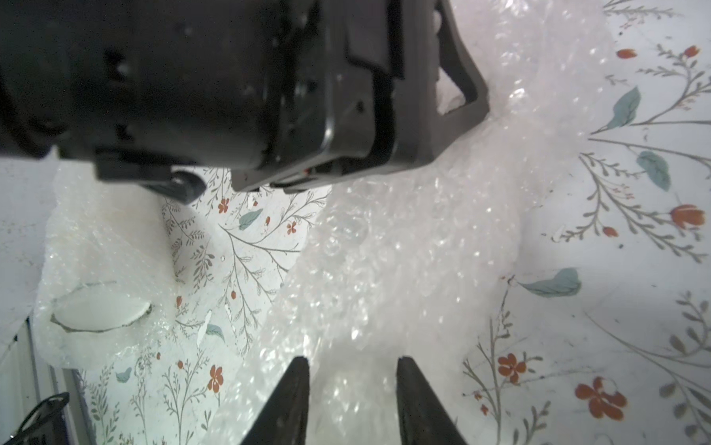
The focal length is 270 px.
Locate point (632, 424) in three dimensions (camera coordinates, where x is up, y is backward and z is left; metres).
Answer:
(-0.083, -0.118, -0.122)

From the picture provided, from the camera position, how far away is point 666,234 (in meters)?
0.135

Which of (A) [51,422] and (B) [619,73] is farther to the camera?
(A) [51,422]

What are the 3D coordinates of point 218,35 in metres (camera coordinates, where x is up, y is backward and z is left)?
(0.039, -0.060, 0.031)

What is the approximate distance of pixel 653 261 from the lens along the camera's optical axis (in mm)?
133

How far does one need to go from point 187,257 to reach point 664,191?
15.32 inches

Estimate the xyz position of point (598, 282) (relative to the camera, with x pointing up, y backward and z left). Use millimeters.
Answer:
(-29, -139, -126)

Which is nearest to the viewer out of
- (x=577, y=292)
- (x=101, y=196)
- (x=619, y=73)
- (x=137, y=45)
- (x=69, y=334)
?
(x=137, y=45)

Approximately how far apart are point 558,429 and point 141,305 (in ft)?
1.090

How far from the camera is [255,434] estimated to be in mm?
62

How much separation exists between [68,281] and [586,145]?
1.311ft

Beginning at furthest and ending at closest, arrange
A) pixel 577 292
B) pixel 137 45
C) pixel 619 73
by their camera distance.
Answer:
pixel 619 73, pixel 577 292, pixel 137 45

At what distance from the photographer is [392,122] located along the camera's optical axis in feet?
0.225

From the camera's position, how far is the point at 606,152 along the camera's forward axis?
0.158m

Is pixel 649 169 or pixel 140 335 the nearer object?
pixel 649 169

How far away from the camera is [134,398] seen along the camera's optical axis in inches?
10.14

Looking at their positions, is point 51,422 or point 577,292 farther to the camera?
point 51,422

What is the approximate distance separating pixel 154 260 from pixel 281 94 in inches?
10.38

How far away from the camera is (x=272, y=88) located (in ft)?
0.231

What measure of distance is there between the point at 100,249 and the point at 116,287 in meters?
0.040

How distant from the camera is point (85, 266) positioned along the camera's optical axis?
225 millimetres

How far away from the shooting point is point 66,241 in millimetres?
244

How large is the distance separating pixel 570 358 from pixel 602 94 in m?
0.152
